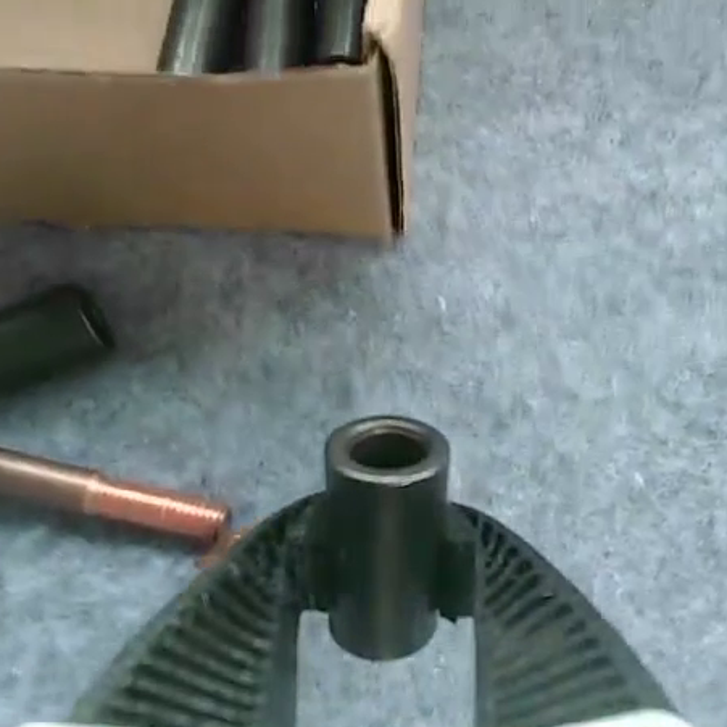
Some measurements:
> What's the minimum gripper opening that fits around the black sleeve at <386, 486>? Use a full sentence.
A grasp on the black sleeve at <386, 486> requires a jaw opening of about 2.0 centimeters.
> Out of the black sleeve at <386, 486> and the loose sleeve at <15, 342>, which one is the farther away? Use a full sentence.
Comparing the loose sleeve at <15, 342> and the black sleeve at <386, 486>, the more distant object is the loose sleeve.
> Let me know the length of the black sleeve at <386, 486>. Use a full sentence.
In the real world, the longest dimension of the black sleeve at <386, 486> is about 3.8 centimeters.
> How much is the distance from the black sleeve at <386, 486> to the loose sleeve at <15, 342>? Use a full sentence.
Measured in 3D, the distance from the black sleeve at <386, 486> to the loose sleeve at <15, 342> is 11.1 centimeters.
